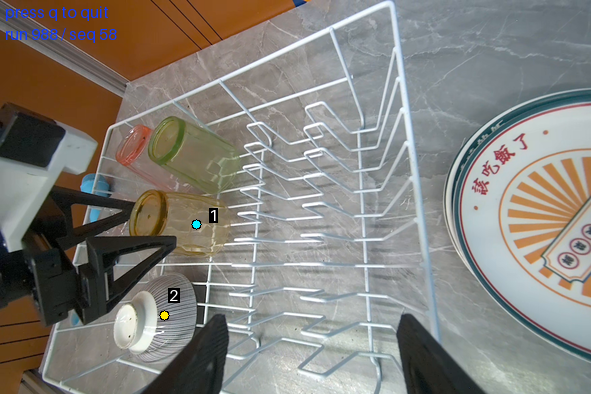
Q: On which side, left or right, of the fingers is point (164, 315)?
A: Left
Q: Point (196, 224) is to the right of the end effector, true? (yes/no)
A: No
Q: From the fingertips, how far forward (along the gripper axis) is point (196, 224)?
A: Approx. 185 mm
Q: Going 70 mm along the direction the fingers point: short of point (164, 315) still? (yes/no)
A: Yes
